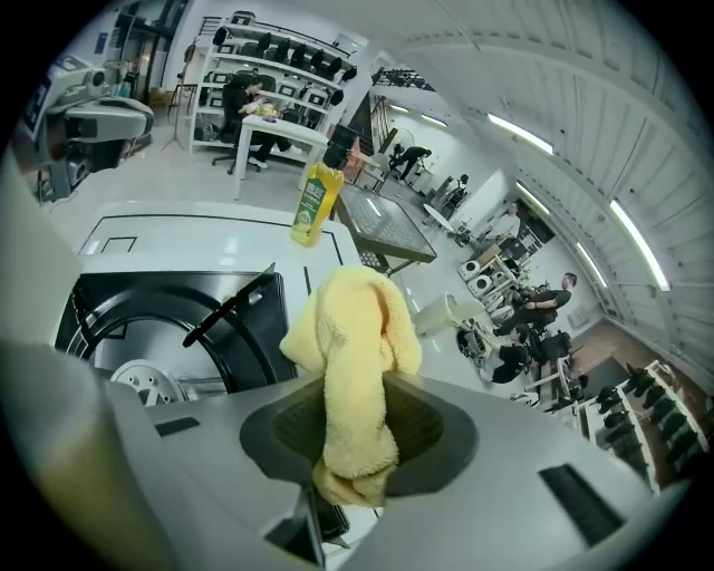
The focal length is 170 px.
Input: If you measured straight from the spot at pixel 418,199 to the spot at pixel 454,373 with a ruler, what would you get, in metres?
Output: 5.12
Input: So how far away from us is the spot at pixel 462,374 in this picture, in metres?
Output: 1.54
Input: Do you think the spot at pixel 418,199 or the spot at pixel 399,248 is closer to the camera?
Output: spot at pixel 399,248
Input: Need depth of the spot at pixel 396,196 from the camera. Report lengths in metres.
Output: 4.42
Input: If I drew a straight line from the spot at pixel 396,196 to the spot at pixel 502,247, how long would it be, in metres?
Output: 3.05
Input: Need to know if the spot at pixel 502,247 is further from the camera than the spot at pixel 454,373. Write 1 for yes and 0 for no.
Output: 1
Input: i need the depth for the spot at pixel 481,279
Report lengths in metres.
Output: 2.79
